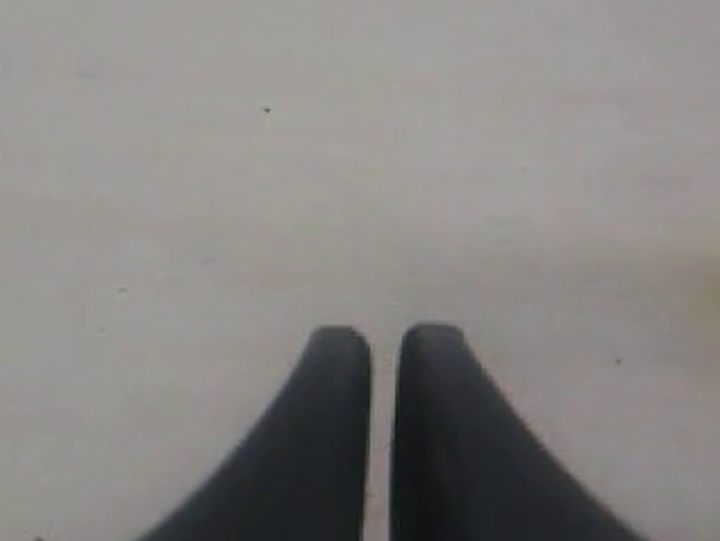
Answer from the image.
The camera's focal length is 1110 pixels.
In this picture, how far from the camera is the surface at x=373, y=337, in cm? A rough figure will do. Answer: about 11 centimeters
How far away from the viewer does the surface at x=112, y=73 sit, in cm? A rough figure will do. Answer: about 51 centimeters
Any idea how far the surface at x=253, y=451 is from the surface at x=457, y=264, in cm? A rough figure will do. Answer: about 33 centimeters
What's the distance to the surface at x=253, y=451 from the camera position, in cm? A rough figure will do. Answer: about 9 centimeters
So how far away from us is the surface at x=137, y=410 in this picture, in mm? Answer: about 353 millimeters
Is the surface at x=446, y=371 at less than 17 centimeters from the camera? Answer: yes
